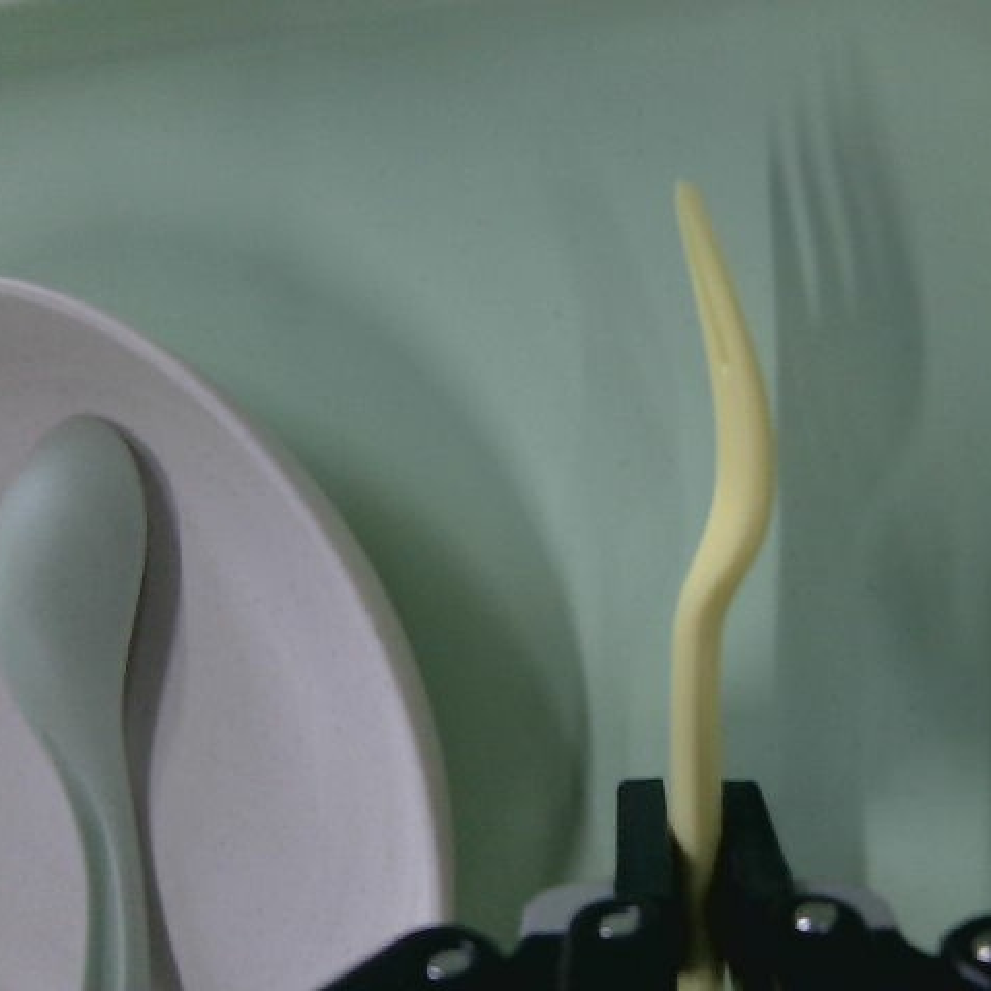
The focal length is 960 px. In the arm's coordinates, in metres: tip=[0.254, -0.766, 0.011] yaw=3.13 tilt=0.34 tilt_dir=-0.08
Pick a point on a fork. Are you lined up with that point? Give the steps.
Fork: pixel (721, 519)
Spot straight below the gripper: (697, 830)
Offset right in the picture ≈ 0.008 m
Offset up in the picture ≈ 0.056 m
Picture right, in the arm's axes = (cos(yaw), sin(yaw)) = (cos(3.13), sin(3.13)) = (-1.000, 0.012)
Picture up, in the arm's axes = (-sin(yaw), cos(yaw)) = (-0.012, -1.000)
Move = offset right · picture right + offset up · picture up = 0.008 · (-1.000, 0.012) + 0.056 · (-0.012, -1.000) = (-0.009, -0.056) m
Target = tip + move = (0.254, -0.766) + (-0.009, -0.056) = (0.245, -0.822) m
Distance to move = √((-0.009)² + (-0.056)²) = 0.057 m
Lined up (within 0.02 m)? 0.057 ≥ 0.02, so no
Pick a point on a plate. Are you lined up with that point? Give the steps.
Plate: pixel (265, 684)
Spot straight below the gripper: (697, 830)
Offset right in the picture ≈ -0.084 m
Offset up in the picture ≈ 0.022 m
Picture right, in the arm's axes = (cos(yaw), sin(yaw)) = (cos(3.13), sin(3.13)) = (-1.000, 0.012)
Picture up, in the arm's axes = (-sin(yaw), cos(yaw)) = (-0.012, -1.000)
Move = offset right · picture right + offset up · picture up = -0.084 · (-1.000, 0.012) + 0.022 · (-0.012, -1.000) = (0.084, -0.023) m
Target = tip + move = (0.254, -0.766) + (0.084, -0.023) = (0.338, -0.789) m
Distance to move = √(0.084² + (-0.023)²) = 0.087 m
Lined up (within 0.02 m)? 0.087 ≥ 0.02, so no
